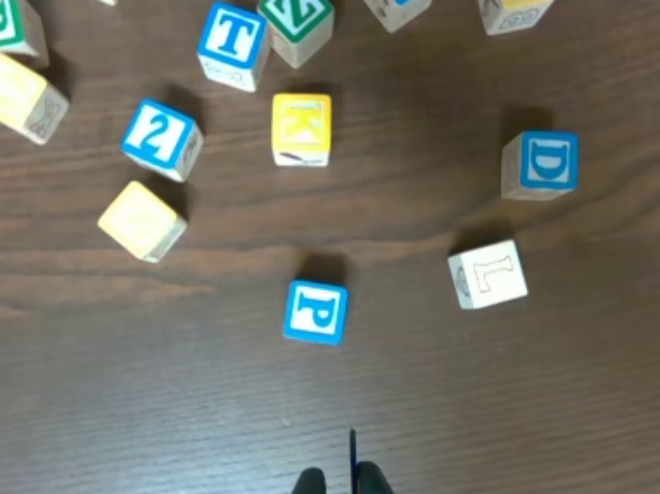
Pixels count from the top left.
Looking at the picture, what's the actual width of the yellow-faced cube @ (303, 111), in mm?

30 millimetres

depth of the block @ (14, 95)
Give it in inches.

11.3 inches

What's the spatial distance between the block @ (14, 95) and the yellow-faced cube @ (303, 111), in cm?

14.8 centimetres

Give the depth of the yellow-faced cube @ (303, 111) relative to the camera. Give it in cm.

29.2 centimetres

